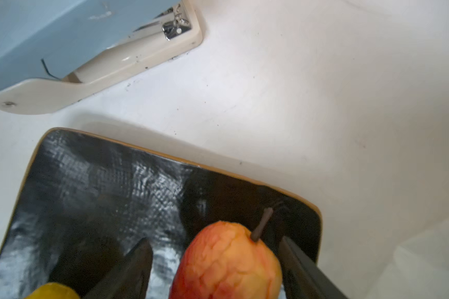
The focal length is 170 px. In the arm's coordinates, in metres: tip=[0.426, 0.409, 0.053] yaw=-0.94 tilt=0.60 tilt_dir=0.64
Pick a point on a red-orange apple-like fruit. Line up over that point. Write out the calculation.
Red-orange apple-like fruit: pixel (229, 274)
Where the gripper would land: (213, 247)
Gap right in the image ≈ 0.006 m
Gap up in the image ≈ -0.003 m
Image right, in the arm's axes = (cos(yaw), sin(yaw)) = (cos(-0.94), sin(-0.94)) = (0.590, -0.808)
Image up, in the arm's axes = (-sin(yaw), cos(yaw)) = (0.808, 0.590)
Move = gap right × image right + gap up × image up = 0.006 × (0.590, -0.808) + (-0.003) × (0.808, 0.590) = (0.001, -0.007) m
Target = tip + move = (0.426, 0.409) + (0.001, -0.007) = (0.427, 0.402) m
Distance to move = √(0.001² + (-0.007)²) = 0.007 m
Lined up before the move (within 0.02 m)? 0.007 < 0.02, so yes
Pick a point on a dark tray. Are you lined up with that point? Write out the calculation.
Dark tray: pixel (107, 194)
Where the gripper would land: (213, 247)
Gap right in the image ≈ -0.075 m
Gap up in the image ≈ 0.025 m
Image right, in the arm's axes = (cos(yaw), sin(yaw)) = (cos(-0.94), sin(-0.94)) = (0.590, -0.808)
Image up, in the arm's axes = (-sin(yaw), cos(yaw)) = (0.808, 0.590)
Move = gap right × image right + gap up × image up = -0.075 × (0.590, -0.808) + 0.025 × (0.808, 0.590) = (-0.024, 0.075) m
Target = tip + move = (0.426, 0.409) + (-0.024, 0.075) = (0.402, 0.484) m
Distance to move = √((-0.024)² + 0.075²) = 0.079 m
Lined up (within 0.02 m)? 0.079 ≥ 0.02, so no
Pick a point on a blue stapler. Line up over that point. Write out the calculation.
Blue stapler: pixel (50, 49)
Where the gripper would land: (213, 247)
Gap right in the image ≈ -0.094 m
Gap up in the image ≈ 0.103 m
Image right, in the arm's axes = (cos(yaw), sin(yaw)) = (cos(-0.94), sin(-0.94)) = (0.590, -0.808)
Image up, in the arm's axes = (-sin(yaw), cos(yaw)) = (0.808, 0.590)
Move = gap right × image right + gap up × image up = -0.094 × (0.590, -0.808) + 0.103 × (0.808, 0.590) = (0.028, 0.137) m
Target = tip + move = (0.426, 0.409) + (0.028, 0.137) = (0.454, 0.546) m
Distance to move = √(0.028² + 0.137²) = 0.140 m
Lined up before the move (within 0.02 m)? 0.140 ≥ 0.02, so no
